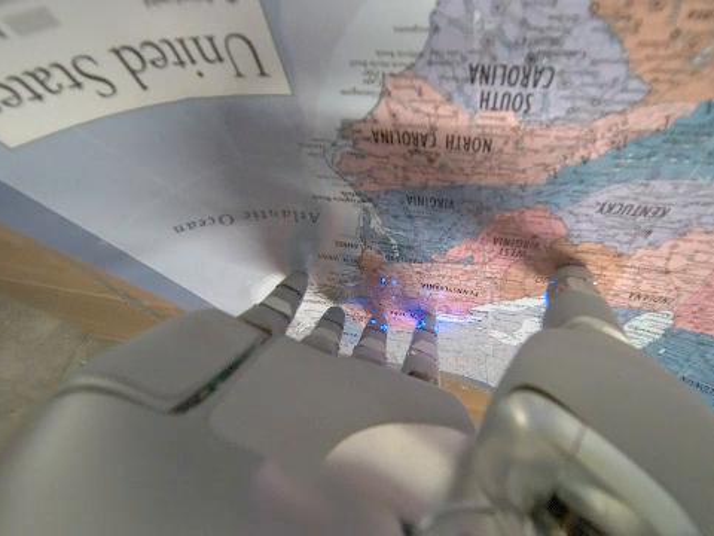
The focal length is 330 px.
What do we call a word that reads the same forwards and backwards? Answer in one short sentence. It is called a palindrome.
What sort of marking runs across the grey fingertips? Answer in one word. Stripes
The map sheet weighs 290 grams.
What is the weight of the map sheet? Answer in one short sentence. The map sheet weighs 290 grams.
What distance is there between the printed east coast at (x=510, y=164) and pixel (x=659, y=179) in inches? approx 1.4 inches
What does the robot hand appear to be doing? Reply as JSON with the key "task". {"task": "touching or handling a printed map"}
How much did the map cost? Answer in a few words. Can't tell from the photo.
